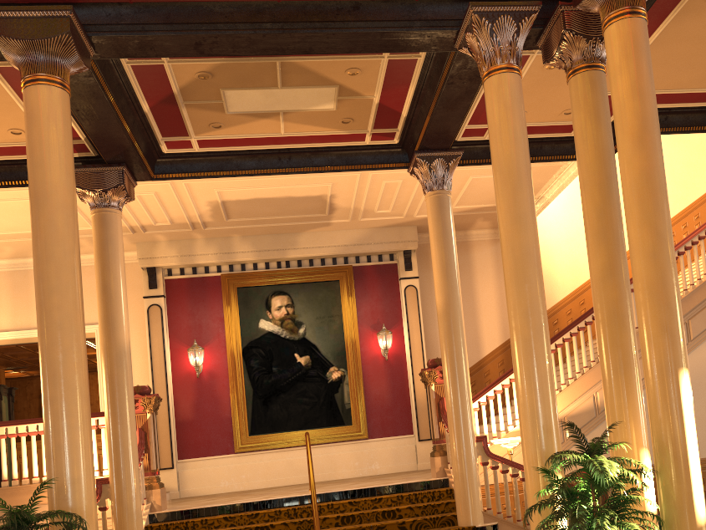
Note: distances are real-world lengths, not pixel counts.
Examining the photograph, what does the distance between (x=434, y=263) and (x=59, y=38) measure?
16.7ft

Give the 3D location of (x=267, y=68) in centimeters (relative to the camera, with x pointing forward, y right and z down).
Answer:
(828, -90, -203)

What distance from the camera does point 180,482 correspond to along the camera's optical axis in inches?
528

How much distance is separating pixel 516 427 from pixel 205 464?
243 inches

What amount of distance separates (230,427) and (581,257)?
26.3 feet

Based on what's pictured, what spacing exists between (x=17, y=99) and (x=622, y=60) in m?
6.22

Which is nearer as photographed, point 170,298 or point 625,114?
point 625,114

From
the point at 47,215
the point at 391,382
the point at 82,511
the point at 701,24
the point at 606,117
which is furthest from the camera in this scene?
the point at 391,382

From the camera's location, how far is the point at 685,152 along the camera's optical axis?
52.9 ft

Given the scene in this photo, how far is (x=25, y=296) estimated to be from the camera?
1438cm

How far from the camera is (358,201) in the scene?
12.9 meters

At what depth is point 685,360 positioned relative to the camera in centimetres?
547

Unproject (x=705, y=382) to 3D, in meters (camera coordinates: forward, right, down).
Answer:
(10.98, 5.63, 1.82)

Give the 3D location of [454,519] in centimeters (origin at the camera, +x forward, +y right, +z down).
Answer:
(908, 136, 332)

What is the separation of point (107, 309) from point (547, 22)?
595 cm

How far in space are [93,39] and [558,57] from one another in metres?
4.18

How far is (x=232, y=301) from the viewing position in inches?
564

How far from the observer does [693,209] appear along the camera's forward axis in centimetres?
1579

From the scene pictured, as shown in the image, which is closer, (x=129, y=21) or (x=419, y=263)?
(x=129, y=21)

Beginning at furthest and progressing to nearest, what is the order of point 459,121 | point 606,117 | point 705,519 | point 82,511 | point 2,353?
point 2,353 > point 459,121 > point 606,117 > point 82,511 > point 705,519

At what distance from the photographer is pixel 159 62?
7990 millimetres

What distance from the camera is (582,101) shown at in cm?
690

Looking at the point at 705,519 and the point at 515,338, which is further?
the point at 515,338
